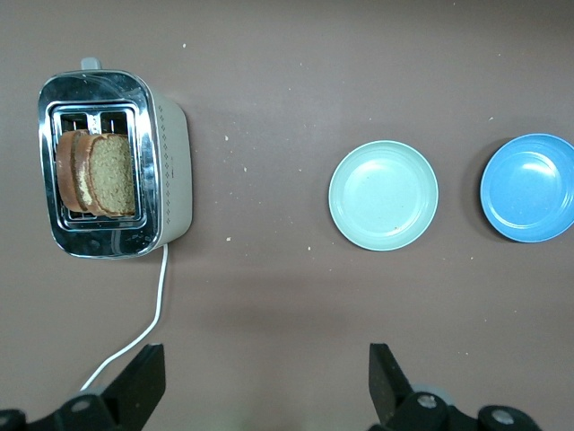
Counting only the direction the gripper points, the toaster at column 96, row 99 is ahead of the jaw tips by 300 millimetres.
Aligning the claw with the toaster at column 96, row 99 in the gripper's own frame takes 241 millimetres left and 192 millimetres up.
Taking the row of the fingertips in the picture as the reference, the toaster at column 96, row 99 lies above it.
